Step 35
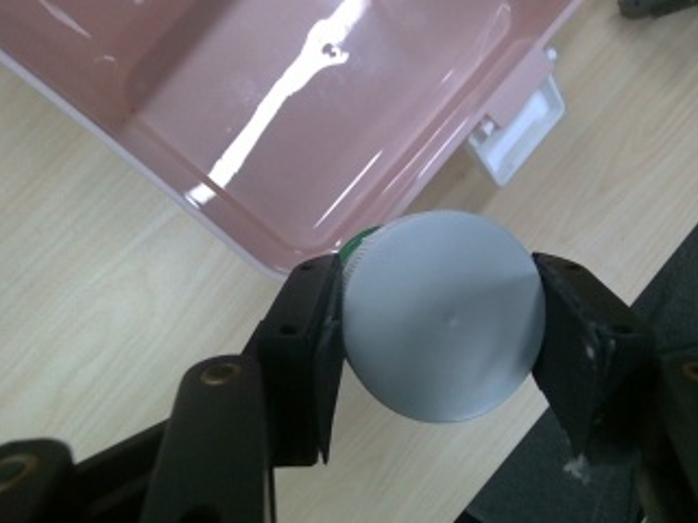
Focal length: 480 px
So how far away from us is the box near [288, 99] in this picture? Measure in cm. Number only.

27.8

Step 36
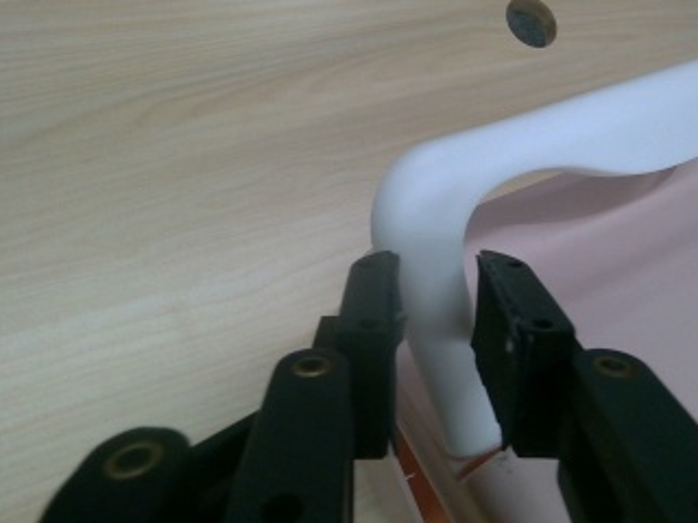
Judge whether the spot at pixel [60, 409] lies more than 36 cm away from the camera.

nope

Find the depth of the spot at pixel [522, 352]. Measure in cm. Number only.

7.6

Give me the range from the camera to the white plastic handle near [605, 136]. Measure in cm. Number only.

13.9

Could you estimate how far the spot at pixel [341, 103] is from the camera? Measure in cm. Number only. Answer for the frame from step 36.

34.1

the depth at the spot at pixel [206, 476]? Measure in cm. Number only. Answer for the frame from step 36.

6.5

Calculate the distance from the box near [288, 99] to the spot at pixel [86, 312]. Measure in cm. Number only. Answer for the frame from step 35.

16.7

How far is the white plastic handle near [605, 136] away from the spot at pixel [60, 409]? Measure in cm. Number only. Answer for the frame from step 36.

29.6

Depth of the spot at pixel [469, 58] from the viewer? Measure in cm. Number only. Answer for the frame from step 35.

28.8

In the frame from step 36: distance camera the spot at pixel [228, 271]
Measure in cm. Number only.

30.4

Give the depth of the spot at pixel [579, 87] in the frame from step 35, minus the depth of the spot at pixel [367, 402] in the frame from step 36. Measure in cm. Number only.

22.2

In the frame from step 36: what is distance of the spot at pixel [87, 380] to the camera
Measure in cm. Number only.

27.8

